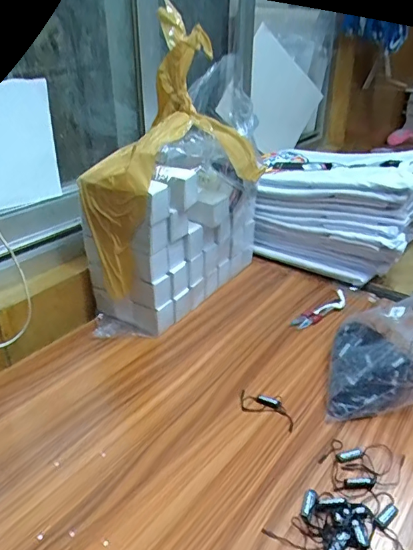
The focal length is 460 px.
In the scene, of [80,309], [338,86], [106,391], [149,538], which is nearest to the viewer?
[149,538]

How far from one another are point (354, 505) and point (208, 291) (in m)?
0.395

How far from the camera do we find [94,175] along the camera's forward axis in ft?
1.962

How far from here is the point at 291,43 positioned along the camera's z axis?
3.516 ft

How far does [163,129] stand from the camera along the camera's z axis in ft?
1.940

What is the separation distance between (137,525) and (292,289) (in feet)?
1.540

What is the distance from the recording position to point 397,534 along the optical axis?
40.8 cm

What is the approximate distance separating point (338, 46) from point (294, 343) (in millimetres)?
921

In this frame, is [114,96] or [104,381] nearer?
[104,381]

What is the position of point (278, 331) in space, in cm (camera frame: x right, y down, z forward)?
(10.6, 8.4, 67.6)

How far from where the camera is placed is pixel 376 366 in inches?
21.92

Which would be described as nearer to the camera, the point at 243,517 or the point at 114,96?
the point at 243,517

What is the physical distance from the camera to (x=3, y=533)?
409 mm

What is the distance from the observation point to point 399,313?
554 mm

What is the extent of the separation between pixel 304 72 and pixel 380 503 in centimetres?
98.4

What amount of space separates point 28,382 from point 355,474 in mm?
402

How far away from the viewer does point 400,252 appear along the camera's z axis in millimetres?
705

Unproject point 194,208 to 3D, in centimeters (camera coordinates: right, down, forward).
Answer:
(-1.7, -9.5, 65.3)

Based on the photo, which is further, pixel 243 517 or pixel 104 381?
pixel 104 381

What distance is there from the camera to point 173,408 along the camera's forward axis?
0.532m

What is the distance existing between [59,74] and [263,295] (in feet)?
1.681

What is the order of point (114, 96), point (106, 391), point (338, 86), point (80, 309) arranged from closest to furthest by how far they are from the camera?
point (106, 391), point (80, 309), point (114, 96), point (338, 86)

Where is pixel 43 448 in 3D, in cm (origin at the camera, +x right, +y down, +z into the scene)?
(-17.5, 18.6, 49.3)
